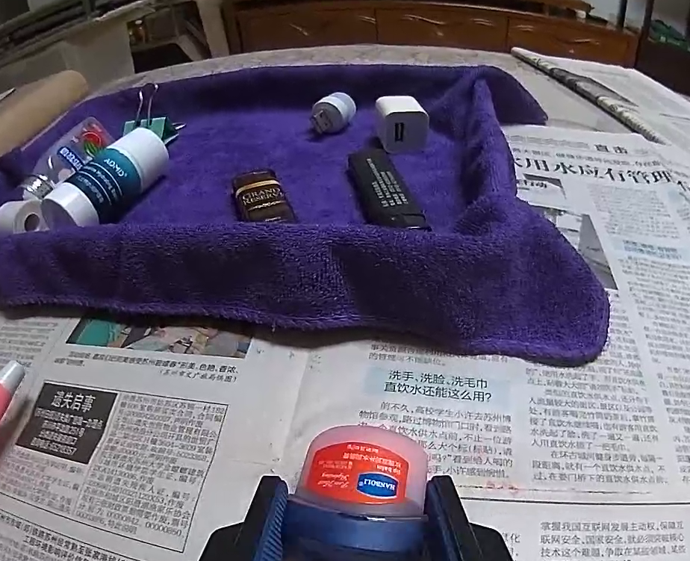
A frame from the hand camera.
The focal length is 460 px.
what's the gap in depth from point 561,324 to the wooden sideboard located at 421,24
158.1 centimeters
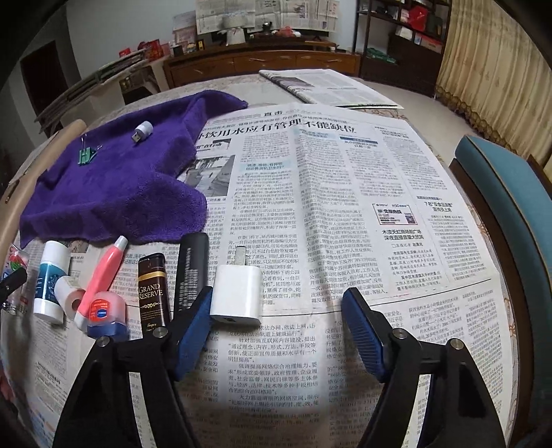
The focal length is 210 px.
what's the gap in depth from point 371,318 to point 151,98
28.7 centimeters
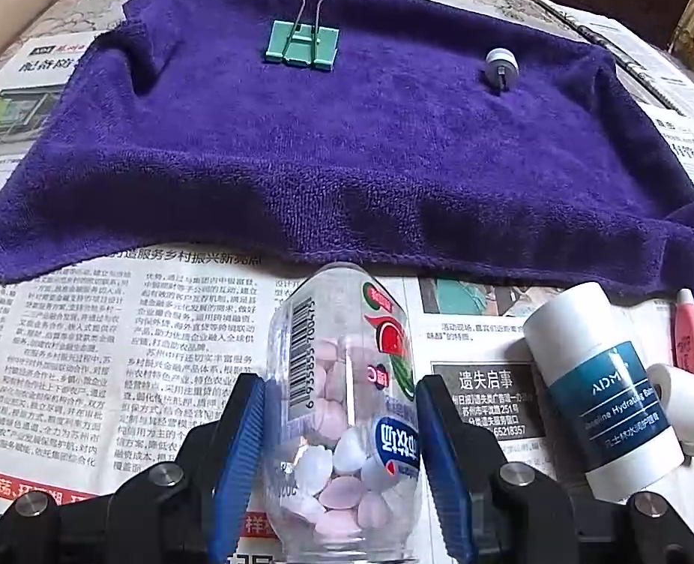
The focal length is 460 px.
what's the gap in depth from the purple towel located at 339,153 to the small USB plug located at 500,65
5.7 centimeters
